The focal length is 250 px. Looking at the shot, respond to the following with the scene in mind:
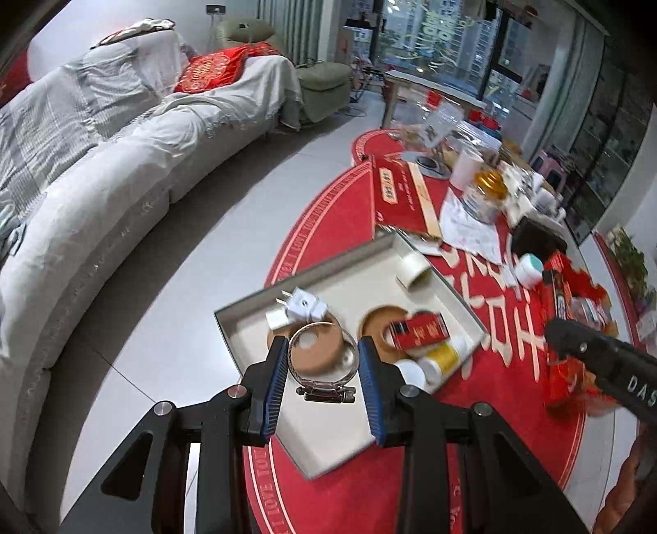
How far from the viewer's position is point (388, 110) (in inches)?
63.49

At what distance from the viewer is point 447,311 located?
336 millimetres

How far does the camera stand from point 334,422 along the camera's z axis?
24.0cm

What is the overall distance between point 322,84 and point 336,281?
1.711 meters

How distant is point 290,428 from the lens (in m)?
0.233

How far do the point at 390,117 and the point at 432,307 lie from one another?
6.350 feet

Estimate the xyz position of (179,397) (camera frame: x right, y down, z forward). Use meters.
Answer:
(-0.416, 0.339, 0.595)

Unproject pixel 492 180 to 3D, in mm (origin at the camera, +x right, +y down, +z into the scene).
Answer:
(366, -216, 421)

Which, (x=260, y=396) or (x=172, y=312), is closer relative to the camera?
(x=260, y=396)

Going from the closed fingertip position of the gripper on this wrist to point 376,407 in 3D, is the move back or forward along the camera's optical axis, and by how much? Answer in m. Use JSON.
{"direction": "back", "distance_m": 0.057}

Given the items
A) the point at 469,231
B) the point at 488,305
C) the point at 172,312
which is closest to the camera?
the point at 488,305

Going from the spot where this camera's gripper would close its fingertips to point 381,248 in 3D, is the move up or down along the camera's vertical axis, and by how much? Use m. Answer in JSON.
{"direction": "up", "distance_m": 0.085}

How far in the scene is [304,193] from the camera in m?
1.175

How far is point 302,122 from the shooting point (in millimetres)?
1491

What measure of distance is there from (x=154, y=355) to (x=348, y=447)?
0.709 meters

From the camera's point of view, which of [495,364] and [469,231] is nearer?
[495,364]

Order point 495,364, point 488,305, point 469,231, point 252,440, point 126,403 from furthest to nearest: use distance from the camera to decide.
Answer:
point 126,403 → point 469,231 → point 488,305 → point 495,364 → point 252,440

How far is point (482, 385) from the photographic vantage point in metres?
0.273

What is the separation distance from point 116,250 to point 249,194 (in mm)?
688

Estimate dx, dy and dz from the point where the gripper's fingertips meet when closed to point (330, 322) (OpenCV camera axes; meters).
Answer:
(0.010, 0.012, 0.149)

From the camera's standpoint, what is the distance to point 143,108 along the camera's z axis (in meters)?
0.802

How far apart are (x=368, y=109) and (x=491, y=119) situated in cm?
202.3

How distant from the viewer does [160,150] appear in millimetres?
631

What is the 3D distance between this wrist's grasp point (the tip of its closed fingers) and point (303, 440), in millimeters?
165

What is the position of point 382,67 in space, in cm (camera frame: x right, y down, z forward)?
(86.2, -302.4, 256.3)

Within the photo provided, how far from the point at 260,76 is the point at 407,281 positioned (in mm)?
1298
